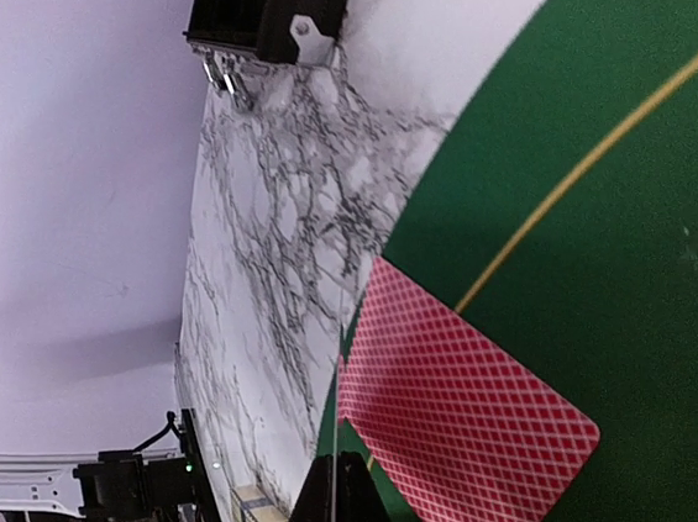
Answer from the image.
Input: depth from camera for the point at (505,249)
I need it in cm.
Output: ~9.3 centimeters.
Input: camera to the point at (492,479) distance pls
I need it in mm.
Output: ~92 millimeters.
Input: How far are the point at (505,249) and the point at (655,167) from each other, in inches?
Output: ~1.6 inches.
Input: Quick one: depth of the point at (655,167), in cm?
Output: ~6.1 centimeters.
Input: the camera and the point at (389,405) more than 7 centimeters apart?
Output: Yes.
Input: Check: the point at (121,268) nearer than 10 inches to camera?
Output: No.
